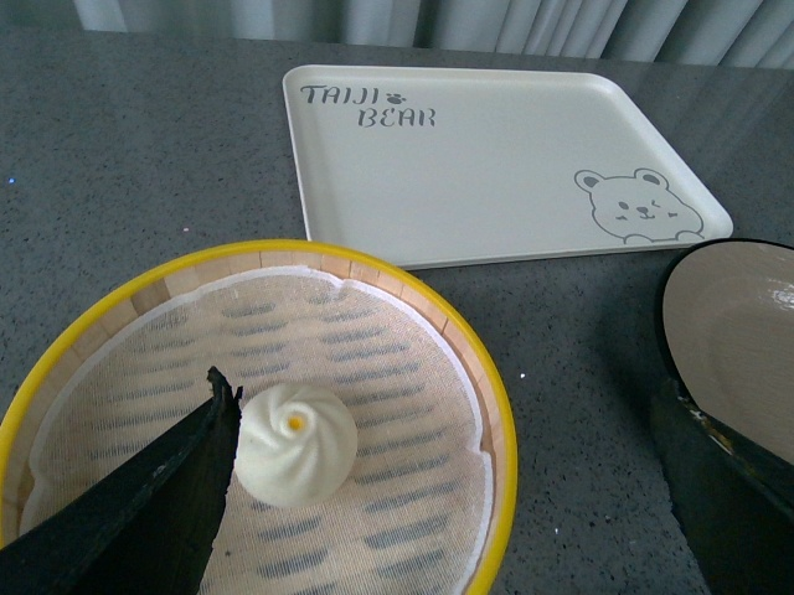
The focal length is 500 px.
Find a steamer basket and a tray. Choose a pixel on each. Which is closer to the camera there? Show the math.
Steamer basket: at (178, 279), depth ≈ 26.0 cm
Tray: at (428, 166), depth ≈ 45.2 cm
Comparison: 26.0 < 45.2
Closer: steamer basket
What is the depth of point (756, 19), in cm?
65.1
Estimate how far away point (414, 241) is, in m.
0.38
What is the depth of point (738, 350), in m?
0.34
